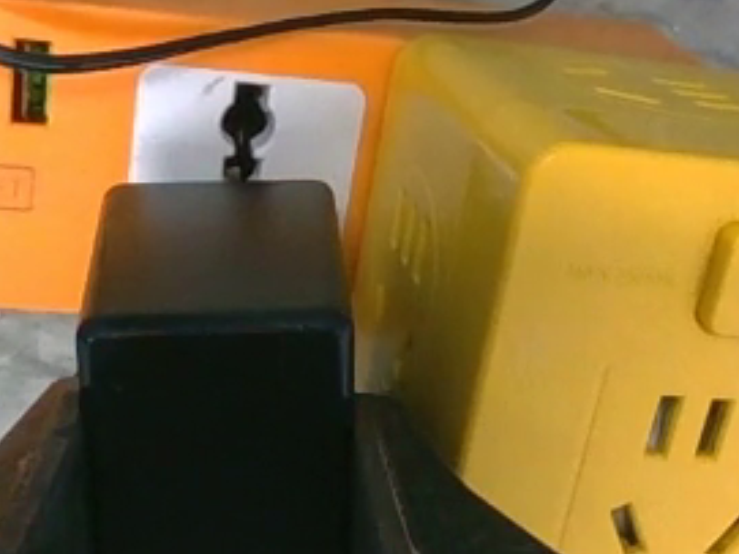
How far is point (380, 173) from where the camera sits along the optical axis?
17.7cm

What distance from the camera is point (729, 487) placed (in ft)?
0.468

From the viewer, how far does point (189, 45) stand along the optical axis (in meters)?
0.167

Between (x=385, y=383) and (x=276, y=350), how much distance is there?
0.145ft

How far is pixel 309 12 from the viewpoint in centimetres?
18.4

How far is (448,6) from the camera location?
0.205 m

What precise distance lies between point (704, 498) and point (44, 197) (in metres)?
0.100

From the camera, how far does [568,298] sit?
0.129m

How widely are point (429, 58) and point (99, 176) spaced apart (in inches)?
2.03

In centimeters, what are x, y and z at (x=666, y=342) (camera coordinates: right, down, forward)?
(3.2, 0.7, 13.3)

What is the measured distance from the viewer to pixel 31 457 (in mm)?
113

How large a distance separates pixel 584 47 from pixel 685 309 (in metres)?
0.066

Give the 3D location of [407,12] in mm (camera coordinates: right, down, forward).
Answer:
(6, -42, 188)

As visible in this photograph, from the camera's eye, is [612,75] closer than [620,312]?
No

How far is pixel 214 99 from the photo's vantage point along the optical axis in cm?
17.3

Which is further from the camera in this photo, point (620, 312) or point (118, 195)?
point (118, 195)

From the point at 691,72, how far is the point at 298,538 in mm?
92

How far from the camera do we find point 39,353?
0.218 metres

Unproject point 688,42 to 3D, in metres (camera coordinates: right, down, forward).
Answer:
(0.057, -0.042, 0.218)

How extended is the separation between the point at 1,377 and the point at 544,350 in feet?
0.410
